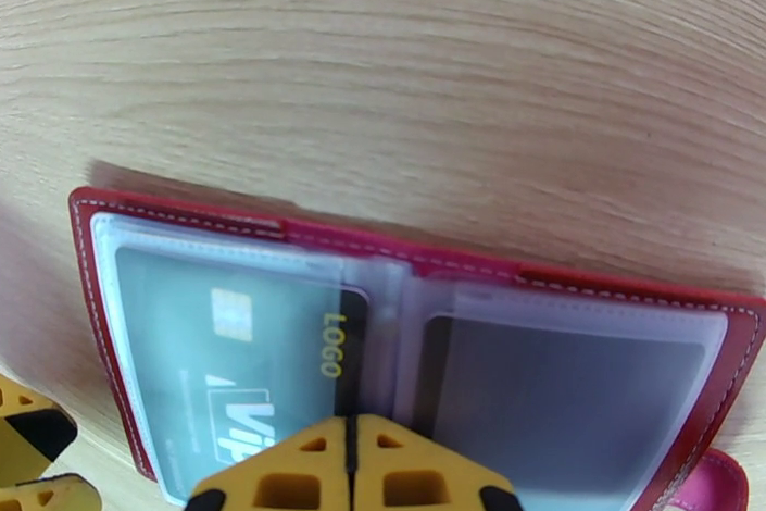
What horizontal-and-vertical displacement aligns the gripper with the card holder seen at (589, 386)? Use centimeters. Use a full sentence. To center the card holder seen at (589, 386) on the tool axis, the gripper moves 4.1 centimeters to the right and 2.4 centimeters up.
